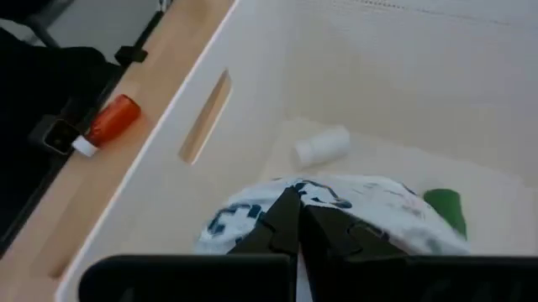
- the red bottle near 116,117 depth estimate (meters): 0.41
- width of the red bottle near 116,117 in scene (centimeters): 4
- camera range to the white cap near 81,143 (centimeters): 39
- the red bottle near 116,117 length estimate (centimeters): 10
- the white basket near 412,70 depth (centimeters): 25
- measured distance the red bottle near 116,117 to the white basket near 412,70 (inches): 16
